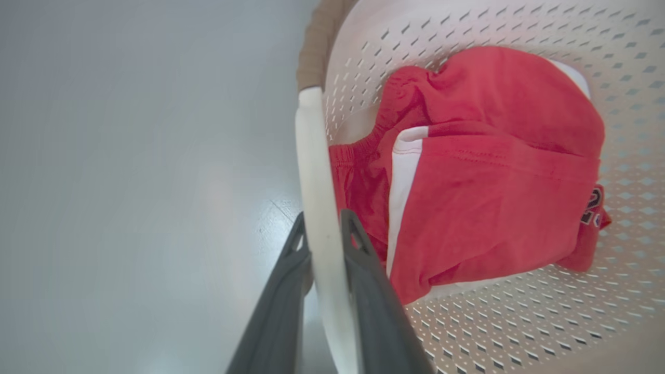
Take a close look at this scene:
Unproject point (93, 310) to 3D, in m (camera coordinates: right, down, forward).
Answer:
(-0.220, 0.124, 0.224)

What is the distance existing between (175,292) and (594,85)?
381 mm

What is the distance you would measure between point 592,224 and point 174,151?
0.33 metres

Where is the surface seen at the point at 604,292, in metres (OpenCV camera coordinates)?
(0.207, 0.086, 0.178)

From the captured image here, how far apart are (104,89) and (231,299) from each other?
21.0cm

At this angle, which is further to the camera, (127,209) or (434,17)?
(127,209)

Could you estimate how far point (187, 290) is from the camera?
227 mm

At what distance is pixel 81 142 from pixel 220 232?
13.6 cm

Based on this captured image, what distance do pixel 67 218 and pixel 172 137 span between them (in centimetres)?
12.0

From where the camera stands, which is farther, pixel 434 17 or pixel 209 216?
pixel 209 216

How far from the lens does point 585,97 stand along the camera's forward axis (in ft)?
0.55

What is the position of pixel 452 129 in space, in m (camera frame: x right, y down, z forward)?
(0.077, -0.031, 0.159)

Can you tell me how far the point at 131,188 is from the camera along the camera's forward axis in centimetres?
21.2

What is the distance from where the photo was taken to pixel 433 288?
0.653 ft

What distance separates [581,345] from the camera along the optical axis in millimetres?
153

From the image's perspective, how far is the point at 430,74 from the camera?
165mm

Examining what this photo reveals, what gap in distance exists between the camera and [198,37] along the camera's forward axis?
199 mm

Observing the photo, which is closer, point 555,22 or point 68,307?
point 555,22

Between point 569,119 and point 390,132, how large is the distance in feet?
0.40

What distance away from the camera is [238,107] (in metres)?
0.21

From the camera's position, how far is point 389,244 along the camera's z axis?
182mm
